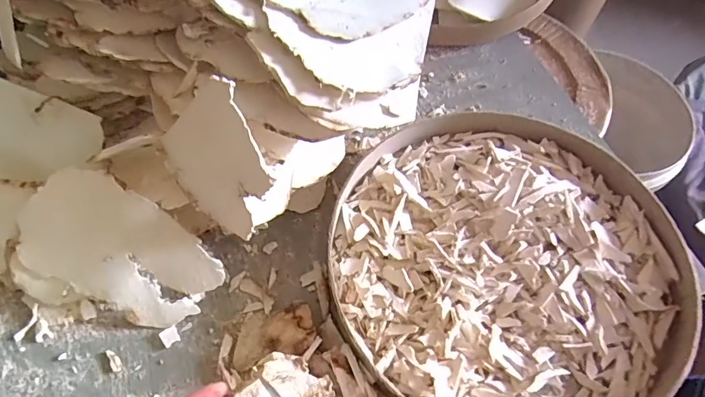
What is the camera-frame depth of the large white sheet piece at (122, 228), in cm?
37.6
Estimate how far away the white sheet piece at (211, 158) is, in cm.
33.3
